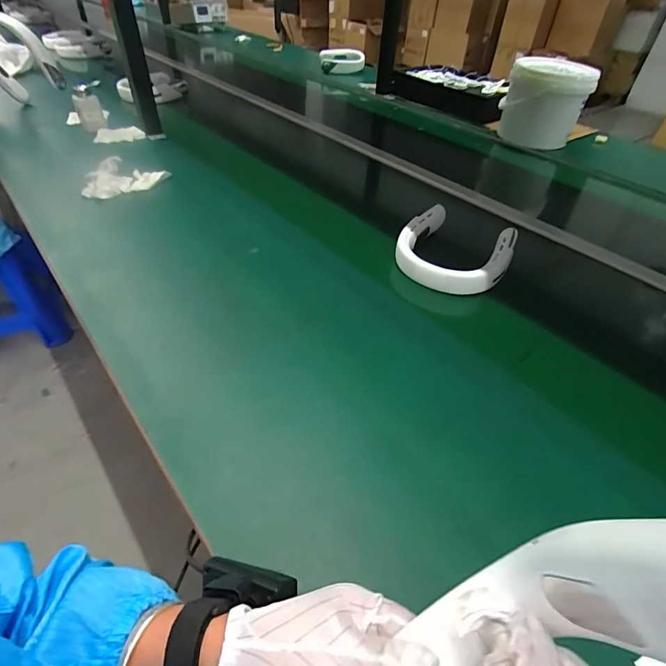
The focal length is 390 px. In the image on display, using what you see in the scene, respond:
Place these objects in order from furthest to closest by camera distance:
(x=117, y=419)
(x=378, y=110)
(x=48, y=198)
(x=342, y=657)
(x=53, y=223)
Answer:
(x=378, y=110) > (x=117, y=419) > (x=48, y=198) > (x=53, y=223) > (x=342, y=657)

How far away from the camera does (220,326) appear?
0.558m

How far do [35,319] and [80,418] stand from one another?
0.491 meters

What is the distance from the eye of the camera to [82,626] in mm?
252

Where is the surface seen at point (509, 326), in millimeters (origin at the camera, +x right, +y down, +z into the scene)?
(264, -11, 586)

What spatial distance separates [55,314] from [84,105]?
80.1cm

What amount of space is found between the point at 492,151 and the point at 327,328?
1.067 metres

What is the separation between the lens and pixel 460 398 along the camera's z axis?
0.494 meters

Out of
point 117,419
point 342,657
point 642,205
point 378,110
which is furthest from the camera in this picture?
point 378,110

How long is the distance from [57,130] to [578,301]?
1806 mm

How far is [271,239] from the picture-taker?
2.299 ft

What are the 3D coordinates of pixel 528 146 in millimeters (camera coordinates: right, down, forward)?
(626, -598, 1250)

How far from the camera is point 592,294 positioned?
4.666 feet

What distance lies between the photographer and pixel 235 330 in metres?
0.558

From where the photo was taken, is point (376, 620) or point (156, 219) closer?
point (376, 620)

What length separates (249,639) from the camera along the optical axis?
8.82 inches

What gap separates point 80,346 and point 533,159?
5.650 ft

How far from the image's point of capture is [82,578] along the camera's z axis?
0.904ft

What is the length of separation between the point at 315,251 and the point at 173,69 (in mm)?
1870

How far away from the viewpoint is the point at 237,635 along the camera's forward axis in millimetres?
227

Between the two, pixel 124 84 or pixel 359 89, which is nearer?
pixel 124 84

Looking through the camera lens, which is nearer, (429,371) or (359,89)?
(429,371)

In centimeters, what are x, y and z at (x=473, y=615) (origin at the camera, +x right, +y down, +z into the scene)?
(7.8, 15.6, 21.9)
